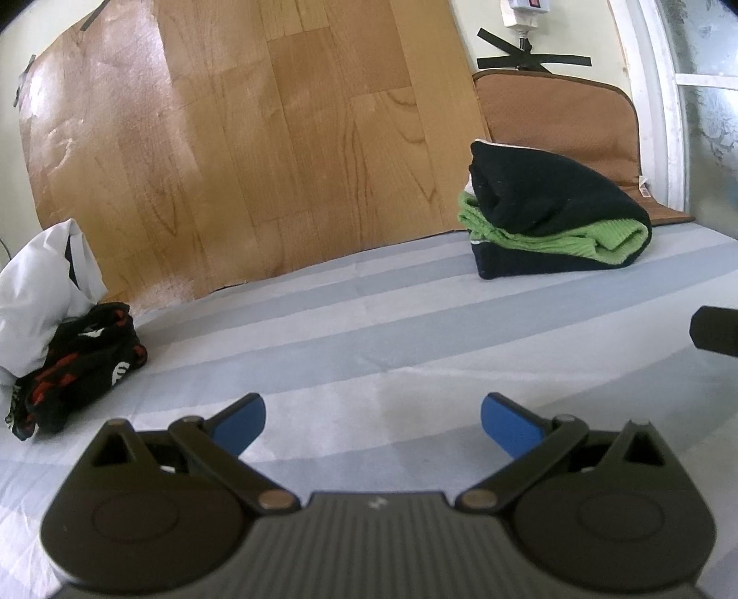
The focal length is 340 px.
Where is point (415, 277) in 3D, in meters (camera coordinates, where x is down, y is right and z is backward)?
(-0.041, 0.041, -0.359)

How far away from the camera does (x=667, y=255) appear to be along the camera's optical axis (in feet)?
0.903

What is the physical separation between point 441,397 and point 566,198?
256mm

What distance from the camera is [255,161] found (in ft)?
1.438

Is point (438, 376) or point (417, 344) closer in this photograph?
point (438, 376)

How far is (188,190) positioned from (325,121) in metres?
0.230

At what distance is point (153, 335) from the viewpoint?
389 millimetres

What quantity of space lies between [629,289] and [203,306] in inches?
20.06

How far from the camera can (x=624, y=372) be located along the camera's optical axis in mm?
169

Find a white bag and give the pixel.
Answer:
[37, 285]

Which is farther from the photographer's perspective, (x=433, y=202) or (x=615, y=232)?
(x=433, y=202)

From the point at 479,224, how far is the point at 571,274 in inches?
4.09

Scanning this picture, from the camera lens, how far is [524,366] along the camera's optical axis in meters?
0.201

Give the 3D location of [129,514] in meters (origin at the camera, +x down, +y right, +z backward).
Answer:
(0.036, -0.045, -0.043)

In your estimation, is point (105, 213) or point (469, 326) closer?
point (469, 326)

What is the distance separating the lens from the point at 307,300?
0.368 m

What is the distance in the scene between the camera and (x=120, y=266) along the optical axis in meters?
0.470

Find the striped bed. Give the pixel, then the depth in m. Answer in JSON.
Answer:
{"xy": [370, 323], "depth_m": 0.293}

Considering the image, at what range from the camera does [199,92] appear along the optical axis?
370 mm
